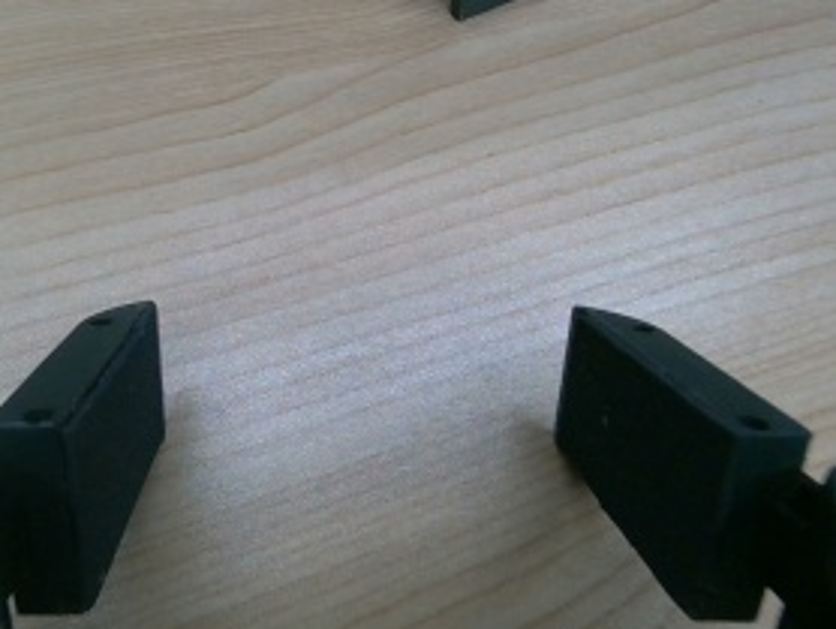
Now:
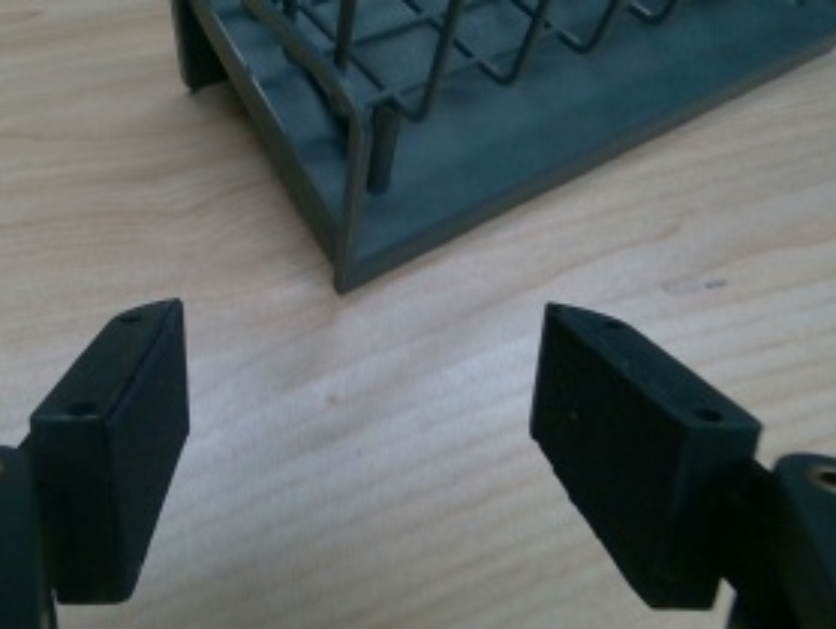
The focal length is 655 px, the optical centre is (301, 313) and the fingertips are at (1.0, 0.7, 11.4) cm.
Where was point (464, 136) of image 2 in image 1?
out of view
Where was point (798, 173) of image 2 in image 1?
out of view
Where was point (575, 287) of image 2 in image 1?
[723, 16]
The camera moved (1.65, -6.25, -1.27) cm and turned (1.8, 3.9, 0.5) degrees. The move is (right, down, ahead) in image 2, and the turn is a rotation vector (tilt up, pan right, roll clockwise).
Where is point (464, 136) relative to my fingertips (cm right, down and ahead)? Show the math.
In image 1: out of view, so can't triangulate
Depth by eye ≈ 18.2 cm
Right of the camera = (x - centre x) × depth / focal length = (464 - 301) × 18.2 / 655 = 4.5 cm
Down from the camera = (y - centre y) × depth / focal length = (136 - 313) × 18.2 / 655 = -4.9 cm
From the fingertips = (right, down, depth) - fingertips = (4.5, -4.9, 18.2) - (1.0, 0.7, 11.4) = (3.5, -5.6, 6.8) cm
Would the fingertips close on that exact spot? no
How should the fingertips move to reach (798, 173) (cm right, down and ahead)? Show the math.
In image 1: out of view, so can't triangulate
Depth by eye ≈ 21.2 cm
Right of the camera ≈ 16.3 cm
Down from the camera ≈ -4.6 cm
From the fingertips = (right, down, depth) - fingertips = (16.3, -4.6, 21.2) - (1.0, 0.7, 11.4) = (15.3, -5.3, 9.8) cm
Would the fingertips close on that exact spot? no
